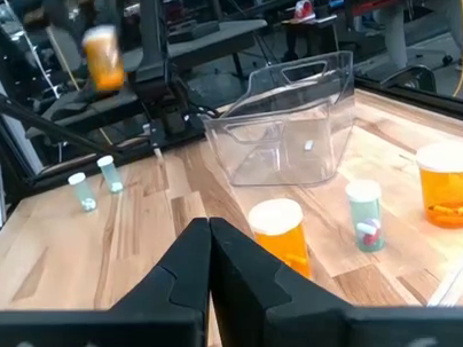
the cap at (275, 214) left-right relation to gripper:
right
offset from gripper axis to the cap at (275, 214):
7.4 centimeters right, 9.5 centimeters down
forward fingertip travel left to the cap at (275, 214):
19.0 centimeters
